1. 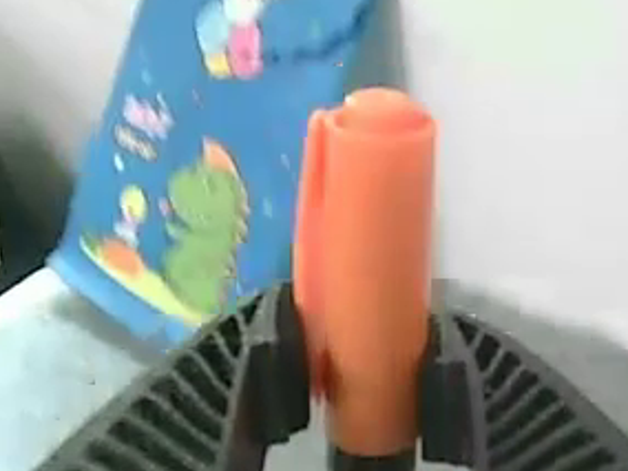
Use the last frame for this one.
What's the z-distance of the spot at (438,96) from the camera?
It's 0.593 metres away.
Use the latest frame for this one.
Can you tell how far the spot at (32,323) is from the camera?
It's roughly 0.708 metres from the lens.
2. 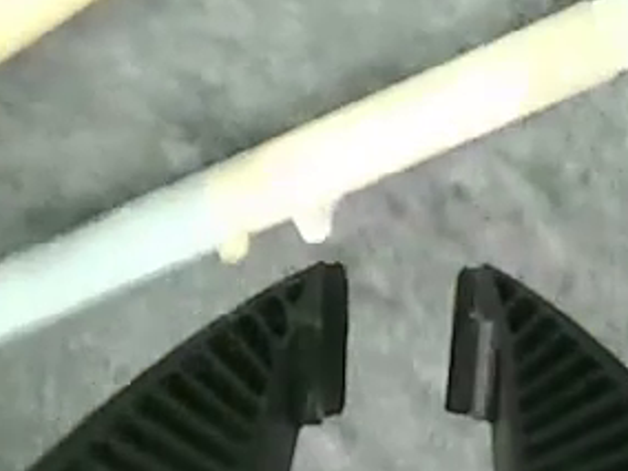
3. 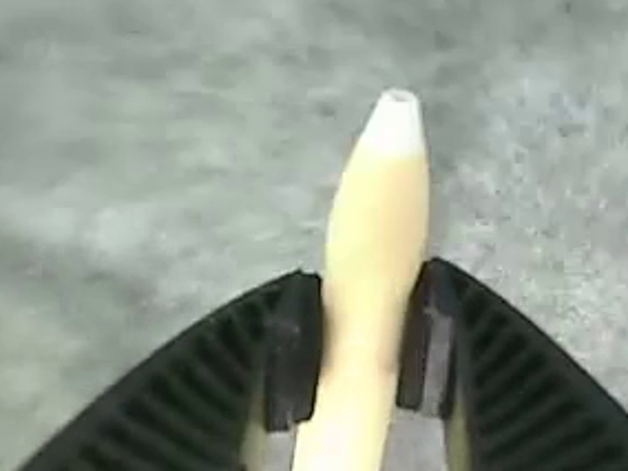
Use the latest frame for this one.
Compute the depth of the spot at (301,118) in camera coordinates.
0.167 metres, roughly.
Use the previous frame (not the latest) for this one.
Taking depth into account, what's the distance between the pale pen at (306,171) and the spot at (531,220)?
About 0.040 metres.
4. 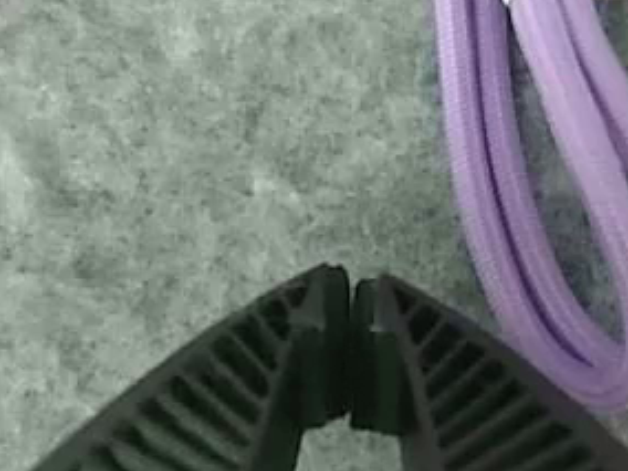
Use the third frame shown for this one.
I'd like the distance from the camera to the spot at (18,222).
Approximately 0.184 metres.
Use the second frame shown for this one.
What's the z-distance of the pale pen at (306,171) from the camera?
Around 0.152 metres.
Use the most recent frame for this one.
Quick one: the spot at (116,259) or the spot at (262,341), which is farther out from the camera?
The spot at (116,259), I'd say.
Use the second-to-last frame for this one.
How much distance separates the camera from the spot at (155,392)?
Close to 0.108 metres.
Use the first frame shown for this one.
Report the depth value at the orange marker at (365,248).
Roughly 0.118 metres from the viewpoint.
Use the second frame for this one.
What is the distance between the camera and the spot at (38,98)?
0.163 metres from the camera.
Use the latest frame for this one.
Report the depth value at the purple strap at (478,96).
0.128 metres from the camera.
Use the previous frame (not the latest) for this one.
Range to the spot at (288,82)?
Approximately 0.164 metres.
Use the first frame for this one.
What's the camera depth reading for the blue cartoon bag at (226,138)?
It's roughly 0.628 metres from the lens.
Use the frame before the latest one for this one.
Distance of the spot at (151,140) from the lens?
That's 0.173 metres.
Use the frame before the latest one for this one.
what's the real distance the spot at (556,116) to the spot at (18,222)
Close to 0.096 metres.
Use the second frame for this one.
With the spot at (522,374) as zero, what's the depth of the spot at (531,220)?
0.054 metres more distance.
